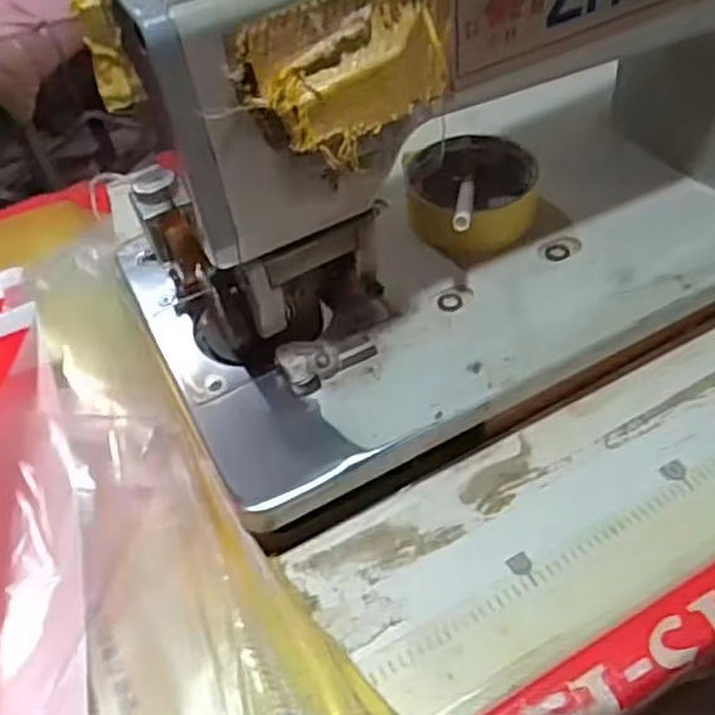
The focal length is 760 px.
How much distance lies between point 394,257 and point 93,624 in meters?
0.258

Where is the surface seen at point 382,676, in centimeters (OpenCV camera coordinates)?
(1.1, 14.6, 34.7)

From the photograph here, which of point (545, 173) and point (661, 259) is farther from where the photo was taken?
point (545, 173)

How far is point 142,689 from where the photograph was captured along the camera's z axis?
32.9 cm

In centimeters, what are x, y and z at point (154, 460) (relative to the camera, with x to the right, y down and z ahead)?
(-10.6, 5.3, 39.6)

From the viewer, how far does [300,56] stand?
28.2cm

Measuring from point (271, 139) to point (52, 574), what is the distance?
0.732 ft

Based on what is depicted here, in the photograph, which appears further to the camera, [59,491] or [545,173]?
[545,173]

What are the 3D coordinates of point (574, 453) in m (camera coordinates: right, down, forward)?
(0.119, 0.053, 0.418)

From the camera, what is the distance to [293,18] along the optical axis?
0.276 metres

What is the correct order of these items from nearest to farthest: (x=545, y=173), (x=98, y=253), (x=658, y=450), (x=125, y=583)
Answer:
(x=125, y=583) < (x=658, y=450) < (x=98, y=253) < (x=545, y=173)

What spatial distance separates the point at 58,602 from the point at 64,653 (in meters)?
0.024

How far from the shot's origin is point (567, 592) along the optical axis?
0.364 m

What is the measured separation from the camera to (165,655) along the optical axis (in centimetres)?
33.7

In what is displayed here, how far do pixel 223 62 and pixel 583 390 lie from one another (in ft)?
0.895

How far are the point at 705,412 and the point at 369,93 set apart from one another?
0.878 ft

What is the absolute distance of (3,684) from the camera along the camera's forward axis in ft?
1.074

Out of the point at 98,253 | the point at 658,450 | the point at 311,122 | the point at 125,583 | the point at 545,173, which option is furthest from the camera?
the point at 545,173

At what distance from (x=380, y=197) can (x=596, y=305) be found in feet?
0.522

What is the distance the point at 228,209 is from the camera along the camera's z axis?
31.6 centimetres

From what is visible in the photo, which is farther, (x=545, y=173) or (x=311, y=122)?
(x=545, y=173)

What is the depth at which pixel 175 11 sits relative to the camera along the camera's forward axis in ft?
0.856

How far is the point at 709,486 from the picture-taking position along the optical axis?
15.49 inches
